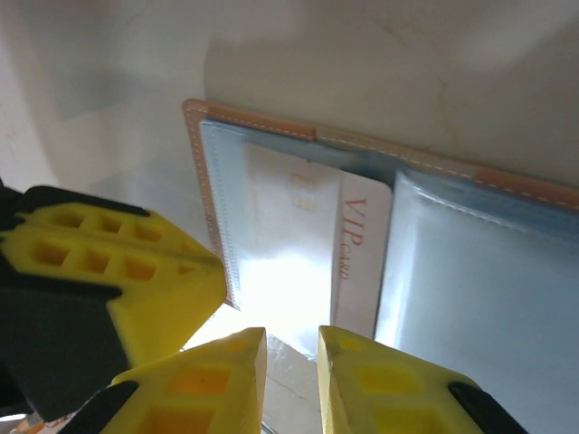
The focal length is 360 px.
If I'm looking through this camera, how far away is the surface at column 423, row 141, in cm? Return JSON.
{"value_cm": 8.3}
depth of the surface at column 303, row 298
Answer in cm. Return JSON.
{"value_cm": 13.7}
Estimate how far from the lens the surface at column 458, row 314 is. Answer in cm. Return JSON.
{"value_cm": 9.2}
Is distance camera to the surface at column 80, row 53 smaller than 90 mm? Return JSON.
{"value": false}
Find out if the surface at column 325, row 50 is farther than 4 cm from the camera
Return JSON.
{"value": true}
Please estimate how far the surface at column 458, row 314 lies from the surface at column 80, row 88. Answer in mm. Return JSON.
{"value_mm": 212}
